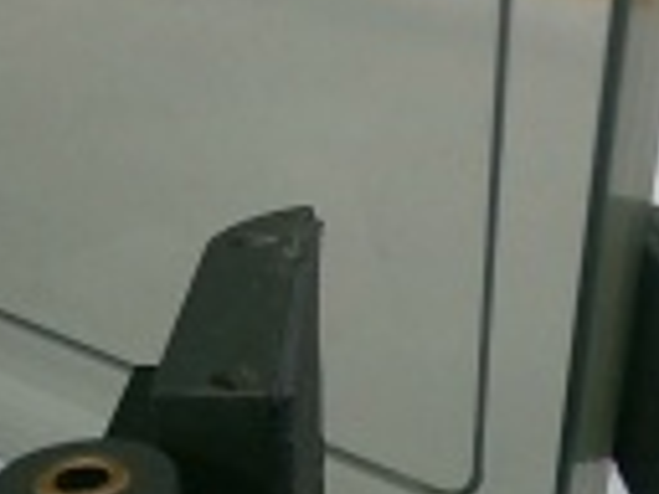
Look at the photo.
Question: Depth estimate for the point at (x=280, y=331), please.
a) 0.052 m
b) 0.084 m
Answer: b) 0.084 m

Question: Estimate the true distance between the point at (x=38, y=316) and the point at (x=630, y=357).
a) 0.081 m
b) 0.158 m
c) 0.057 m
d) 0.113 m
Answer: a) 0.081 m

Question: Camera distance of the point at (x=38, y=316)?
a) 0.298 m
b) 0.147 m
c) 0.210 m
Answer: b) 0.147 m

